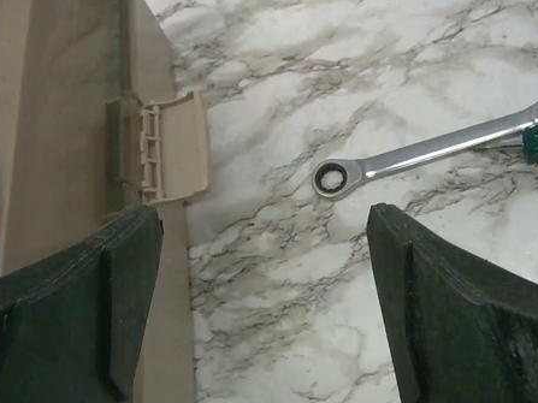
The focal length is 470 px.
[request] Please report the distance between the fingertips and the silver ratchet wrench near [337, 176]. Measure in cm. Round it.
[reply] 28 centimetres
